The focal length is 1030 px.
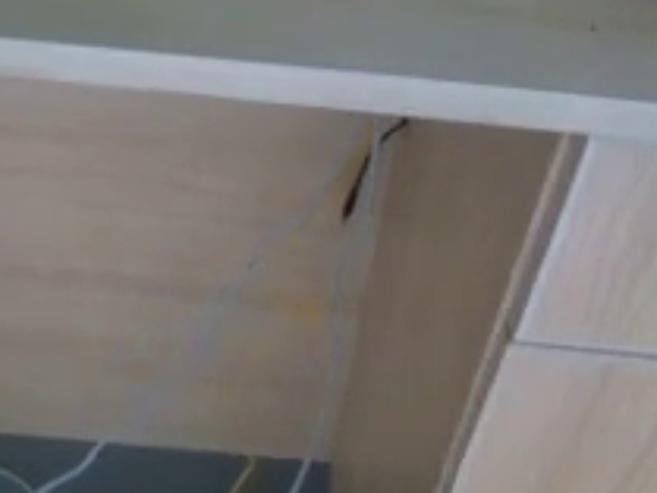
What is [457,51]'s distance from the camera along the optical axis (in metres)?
0.441

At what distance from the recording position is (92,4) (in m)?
0.437

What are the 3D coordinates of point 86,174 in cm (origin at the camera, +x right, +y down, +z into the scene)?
(-24.1, -7.0, 103.8)

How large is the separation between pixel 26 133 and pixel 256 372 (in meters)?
0.406

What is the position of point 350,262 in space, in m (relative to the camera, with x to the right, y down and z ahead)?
(0.025, 0.020, 1.107)

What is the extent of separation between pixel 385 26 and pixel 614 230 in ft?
0.458

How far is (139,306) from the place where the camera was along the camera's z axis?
1.163 metres

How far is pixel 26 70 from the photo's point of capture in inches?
16.48

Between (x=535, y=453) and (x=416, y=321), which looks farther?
(x=416, y=321)

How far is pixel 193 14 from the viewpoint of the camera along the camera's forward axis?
439mm

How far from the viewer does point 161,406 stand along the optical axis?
50.53 inches

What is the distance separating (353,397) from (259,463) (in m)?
0.269

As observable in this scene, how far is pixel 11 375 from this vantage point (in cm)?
125.2

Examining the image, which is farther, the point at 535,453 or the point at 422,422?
the point at 422,422

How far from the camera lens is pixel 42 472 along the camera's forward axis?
1313 millimetres

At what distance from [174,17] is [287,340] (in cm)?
78.4

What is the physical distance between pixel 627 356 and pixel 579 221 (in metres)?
0.099

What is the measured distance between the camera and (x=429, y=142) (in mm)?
796

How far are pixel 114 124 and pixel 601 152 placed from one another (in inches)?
25.07

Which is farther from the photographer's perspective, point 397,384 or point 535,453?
point 397,384

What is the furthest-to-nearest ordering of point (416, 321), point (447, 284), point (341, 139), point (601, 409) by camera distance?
point (341, 139), point (416, 321), point (447, 284), point (601, 409)

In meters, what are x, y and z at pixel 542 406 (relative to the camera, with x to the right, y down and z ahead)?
(0.117, 0.089, 0.563)

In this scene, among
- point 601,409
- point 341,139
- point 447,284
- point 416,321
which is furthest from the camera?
point 341,139
